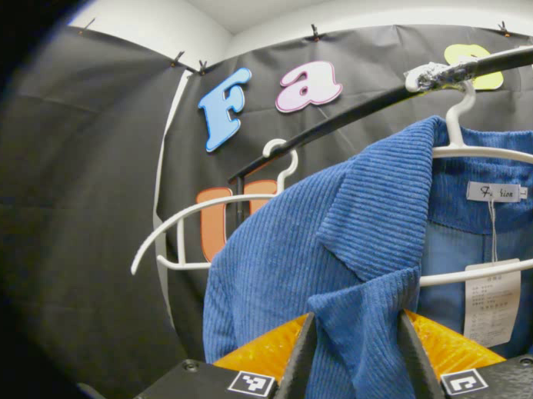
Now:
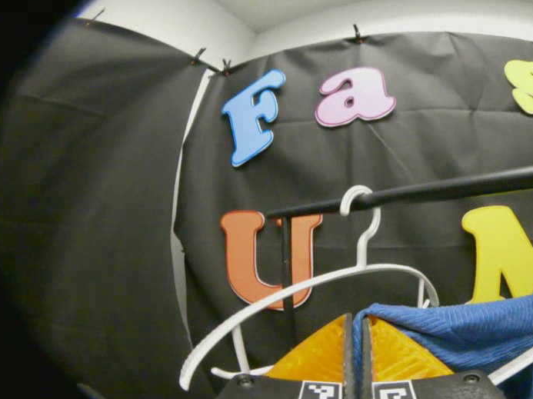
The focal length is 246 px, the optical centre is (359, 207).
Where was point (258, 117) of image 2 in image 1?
[228, 108]
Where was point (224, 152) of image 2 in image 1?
[199, 140]
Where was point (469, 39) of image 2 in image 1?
[416, 30]
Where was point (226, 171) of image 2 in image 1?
[201, 156]
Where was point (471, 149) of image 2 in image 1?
[408, 122]
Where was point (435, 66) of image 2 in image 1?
[381, 55]
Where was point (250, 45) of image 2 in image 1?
[226, 46]
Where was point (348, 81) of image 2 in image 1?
[303, 74]
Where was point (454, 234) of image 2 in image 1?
hidden
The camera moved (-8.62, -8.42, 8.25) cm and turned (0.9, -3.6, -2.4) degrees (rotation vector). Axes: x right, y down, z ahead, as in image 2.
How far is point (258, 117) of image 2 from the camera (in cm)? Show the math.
Same point in image 1: (228, 108)
Lens distortion: too large to triangulate
Estimated depth ≈ 64.1 cm
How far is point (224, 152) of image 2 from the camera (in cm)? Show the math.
Same point in image 1: (199, 140)
Lens distortion: too large to triangulate
Estimated depth ≈ 65.4 cm
